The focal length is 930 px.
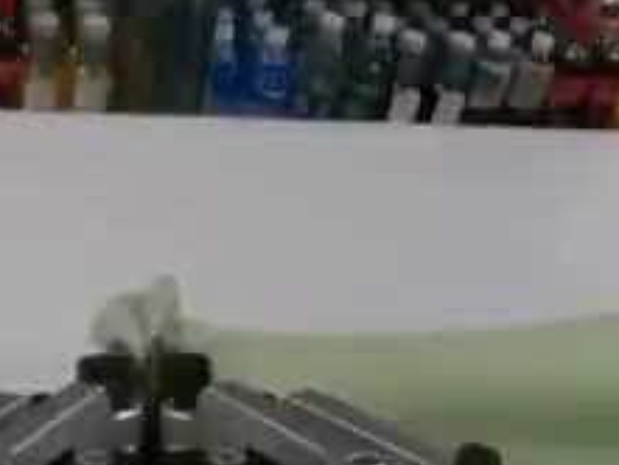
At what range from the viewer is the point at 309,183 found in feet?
1.650

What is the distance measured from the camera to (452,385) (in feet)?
1.278

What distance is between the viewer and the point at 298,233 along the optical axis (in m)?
0.459

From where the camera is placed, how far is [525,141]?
61.6cm

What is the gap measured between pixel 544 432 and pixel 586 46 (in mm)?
1274

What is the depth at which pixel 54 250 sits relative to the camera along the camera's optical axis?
39.6cm

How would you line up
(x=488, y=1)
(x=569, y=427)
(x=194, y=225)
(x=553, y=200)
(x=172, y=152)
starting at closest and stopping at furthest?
(x=569, y=427) < (x=194, y=225) < (x=172, y=152) < (x=553, y=200) < (x=488, y=1)

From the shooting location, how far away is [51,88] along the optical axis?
4.027 ft

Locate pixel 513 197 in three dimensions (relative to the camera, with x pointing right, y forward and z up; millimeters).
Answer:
(107, 547, 21)

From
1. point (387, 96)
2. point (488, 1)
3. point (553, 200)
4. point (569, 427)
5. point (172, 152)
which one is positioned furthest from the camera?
point (488, 1)

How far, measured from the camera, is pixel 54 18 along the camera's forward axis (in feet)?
3.986

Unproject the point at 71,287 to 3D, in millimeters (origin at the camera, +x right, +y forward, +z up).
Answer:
(-98, 377, -23)

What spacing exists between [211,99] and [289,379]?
996 millimetres

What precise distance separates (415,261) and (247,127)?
138 mm

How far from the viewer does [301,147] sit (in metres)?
0.540

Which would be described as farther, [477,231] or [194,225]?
[477,231]

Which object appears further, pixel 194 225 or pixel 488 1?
pixel 488 1

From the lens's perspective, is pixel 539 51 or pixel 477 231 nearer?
pixel 477 231

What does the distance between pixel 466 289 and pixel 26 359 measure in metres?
0.210

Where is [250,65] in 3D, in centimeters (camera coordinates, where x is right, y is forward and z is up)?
(-8.6, 134.3, 24.1)

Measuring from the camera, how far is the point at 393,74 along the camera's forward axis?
1441 mm

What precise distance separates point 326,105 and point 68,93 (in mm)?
393

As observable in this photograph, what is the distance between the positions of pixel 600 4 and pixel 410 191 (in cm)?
124.5
